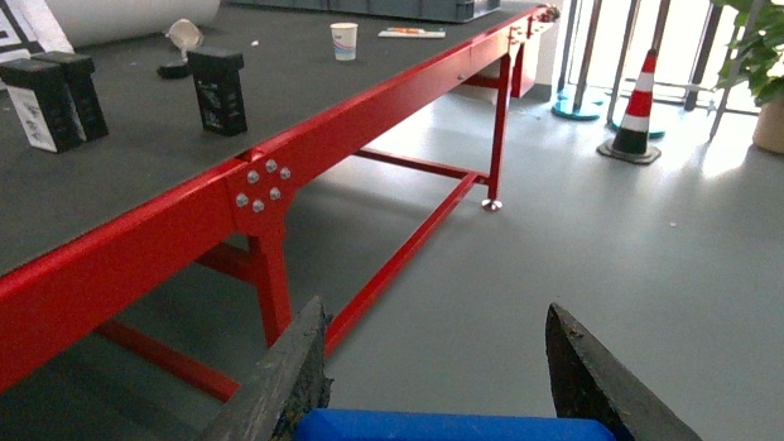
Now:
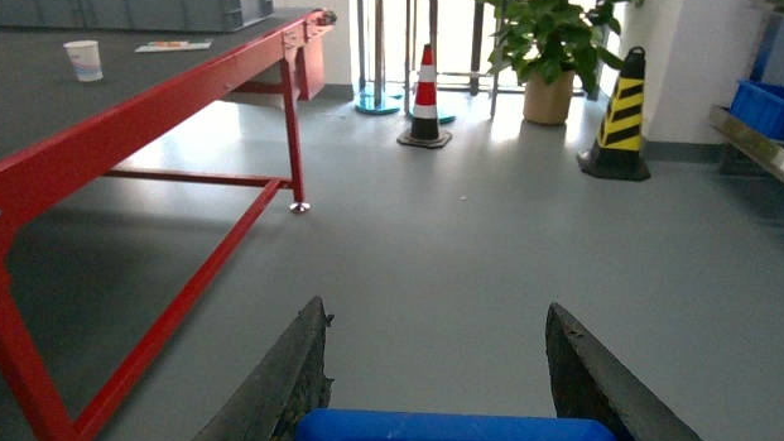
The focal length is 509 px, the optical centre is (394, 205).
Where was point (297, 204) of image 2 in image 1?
[489, 201]
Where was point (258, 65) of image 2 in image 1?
[487, 57]
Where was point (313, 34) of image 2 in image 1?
[535, 31]
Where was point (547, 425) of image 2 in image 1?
on the gripper
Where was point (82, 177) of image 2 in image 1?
[344, 150]
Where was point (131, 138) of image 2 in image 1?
[383, 118]
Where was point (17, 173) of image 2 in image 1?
[303, 140]
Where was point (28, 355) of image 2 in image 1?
[284, 305]
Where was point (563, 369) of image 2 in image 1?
on the gripper
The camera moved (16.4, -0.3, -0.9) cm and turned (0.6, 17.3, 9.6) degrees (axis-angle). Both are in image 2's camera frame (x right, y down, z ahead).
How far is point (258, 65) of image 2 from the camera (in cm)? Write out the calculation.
In image 1: (487, 57)
Lens distortion: small
Without the rotation = (487, 57) rotated by (-0.6, -17.3, -9.6) degrees = (307, 63)
Parallax in x = 307 - 258 = 49 px
Pixels from centre = 307 - 394 = -87 px
Depth = (focal length * move right - pixels from centre * move ahead) / parallax = (509 * 16.4 - (-87) * (-0.9)) / 49 = (8347.6 - 78.3) / 49 = 8269.3 / 49 = 168.8 cm
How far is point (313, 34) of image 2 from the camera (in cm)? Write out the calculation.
In image 1: (535, 31)
Lens distortion: small
Without the rotation = (535, 31) rotated by (-0.6, -17.3, -9.6) degrees = (349, 34)
Parallax in x = 349 - 313 = 36 px
Pixels from centre = 349 - 394 = -45 px
Depth = (focal length * move right - pixels from centre * move ahead) / parallax = (509 * 16.4 - (-45) * (-0.9)) / 36 = (8347.6 - 40.5) / 36 = 8307.1 / 36 = 230.8 cm
